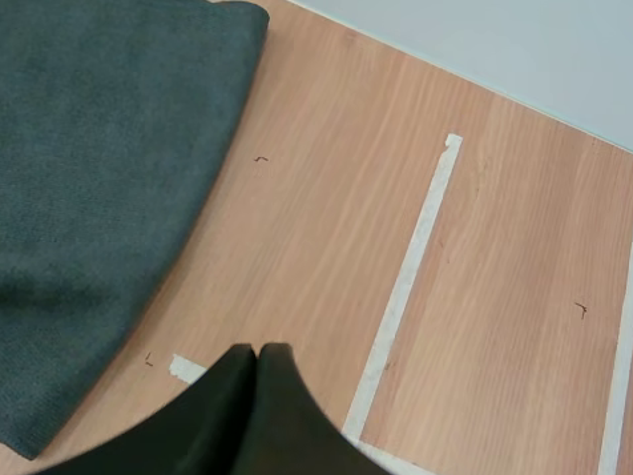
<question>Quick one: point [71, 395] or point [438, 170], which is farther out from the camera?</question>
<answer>Point [438, 170].</answer>
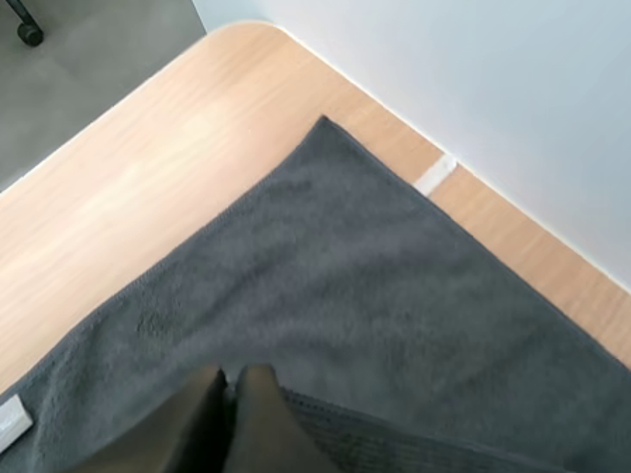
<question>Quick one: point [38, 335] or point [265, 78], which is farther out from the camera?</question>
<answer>Point [265, 78].</answer>
